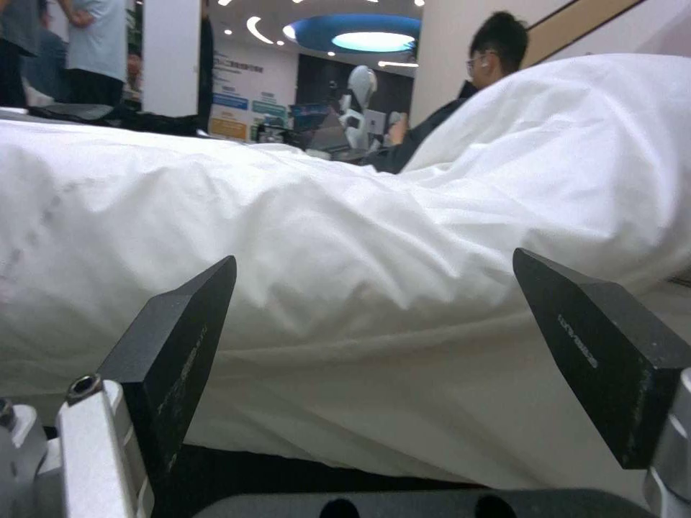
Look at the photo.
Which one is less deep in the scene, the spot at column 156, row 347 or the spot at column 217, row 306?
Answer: Between the spot at column 217, row 306 and the spot at column 156, row 347, the nearer to the camera turns out to be the spot at column 156, row 347.
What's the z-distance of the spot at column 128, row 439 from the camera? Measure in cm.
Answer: Looking through the camera, the spot at column 128, row 439 is about 7.1 cm away.
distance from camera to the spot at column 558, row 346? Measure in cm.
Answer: The camera sees the spot at column 558, row 346 at a depth of 10.5 cm.
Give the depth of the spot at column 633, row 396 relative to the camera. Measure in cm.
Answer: The distance between the lens and the spot at column 633, row 396 is 7.9 cm.
